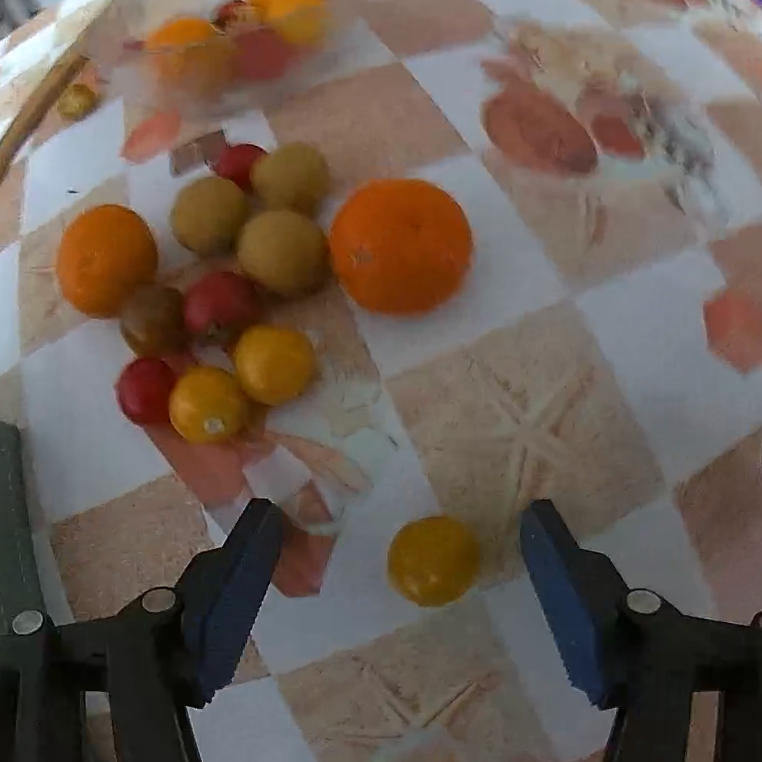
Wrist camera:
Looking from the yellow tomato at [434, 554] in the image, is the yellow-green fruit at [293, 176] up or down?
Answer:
Up.
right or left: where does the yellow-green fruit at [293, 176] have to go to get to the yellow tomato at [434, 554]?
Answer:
Right.
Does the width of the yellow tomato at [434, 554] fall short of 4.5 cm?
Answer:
Yep.
